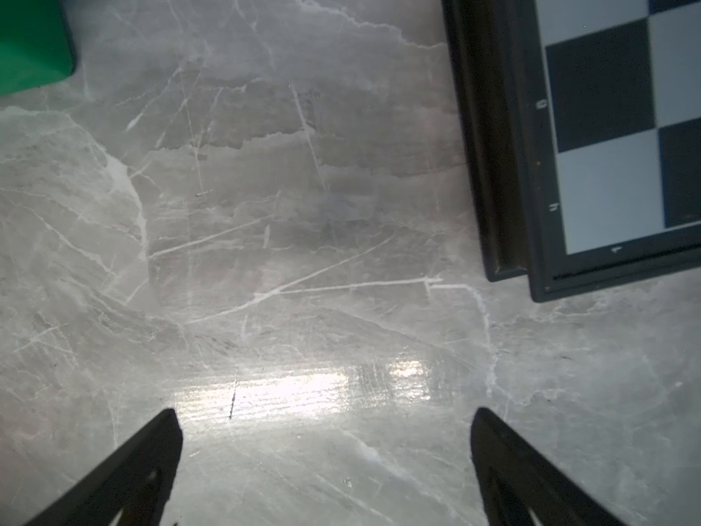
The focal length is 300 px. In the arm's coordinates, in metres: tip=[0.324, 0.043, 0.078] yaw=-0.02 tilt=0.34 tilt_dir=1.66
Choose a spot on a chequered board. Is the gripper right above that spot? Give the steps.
Chequered board: pixel (650, 64)
Where the gripper would land: (332, 341)
Offset right in the image ~ 0.113 m
Offset up in the image ~ 0.113 m
Image right, in the arm's axes = (cos(yaw), sin(yaw)) = (cos(-0.02), sin(-0.02)) = (1.000, -0.020)
Image up, in the arm's axes = (-sin(yaw), cos(yaw)) = (0.020, 1.000)
Move = offset right * image right + offset up * image up = 0.113 * (1.000, -0.020) + 0.113 * (0.020, 1.000) = (0.115, 0.111) m
Goal = tip + move = (0.324, 0.043) + (0.115, 0.111) = (0.439, 0.154) m
Distance to move = sqrt(0.115**2 + 0.111**2) = 0.160 m
Lined up (within 0.02 m)? 0.160 >= 0.02, so no
